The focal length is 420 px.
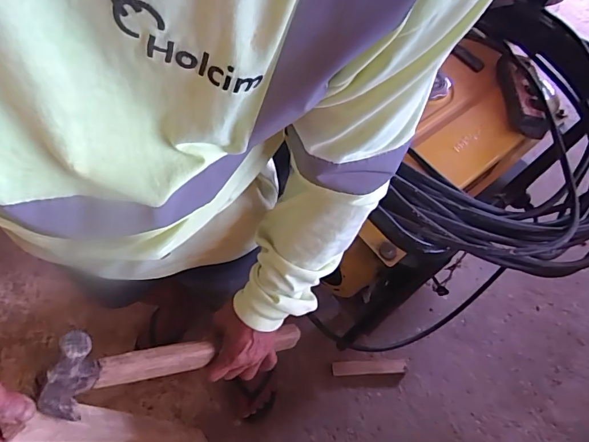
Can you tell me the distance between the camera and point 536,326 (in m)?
1.31

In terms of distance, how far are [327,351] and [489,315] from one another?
1.812ft

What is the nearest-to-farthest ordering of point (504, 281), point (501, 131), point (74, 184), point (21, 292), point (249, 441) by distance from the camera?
1. point (74, 184)
2. point (501, 131)
3. point (249, 441)
4. point (21, 292)
5. point (504, 281)

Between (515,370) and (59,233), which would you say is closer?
(59,233)

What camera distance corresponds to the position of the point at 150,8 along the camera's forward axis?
0.19 meters

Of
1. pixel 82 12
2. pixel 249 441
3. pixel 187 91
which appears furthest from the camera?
pixel 249 441

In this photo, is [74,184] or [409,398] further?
[409,398]

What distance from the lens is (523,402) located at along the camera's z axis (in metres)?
1.16

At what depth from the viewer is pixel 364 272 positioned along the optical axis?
3.088 ft

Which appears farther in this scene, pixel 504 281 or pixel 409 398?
pixel 504 281

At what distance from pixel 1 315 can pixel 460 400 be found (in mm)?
1261

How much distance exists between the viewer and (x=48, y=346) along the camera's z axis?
43.93 inches

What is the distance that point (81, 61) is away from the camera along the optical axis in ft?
0.71

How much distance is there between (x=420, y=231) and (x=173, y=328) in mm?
839

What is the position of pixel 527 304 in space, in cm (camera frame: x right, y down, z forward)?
(73.6, 26.2, 132.0)

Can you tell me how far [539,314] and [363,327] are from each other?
0.75 m

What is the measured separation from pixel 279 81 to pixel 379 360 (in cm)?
108.2

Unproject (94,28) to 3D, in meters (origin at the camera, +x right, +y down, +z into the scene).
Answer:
(-0.098, -0.094, 0.205)

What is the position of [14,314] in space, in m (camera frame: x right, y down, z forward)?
(-0.755, 0.253, 1.128)

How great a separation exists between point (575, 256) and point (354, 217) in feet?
2.02

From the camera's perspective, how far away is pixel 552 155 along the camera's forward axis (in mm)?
918

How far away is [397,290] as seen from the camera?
2.699 feet

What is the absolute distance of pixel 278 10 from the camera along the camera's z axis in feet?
0.63
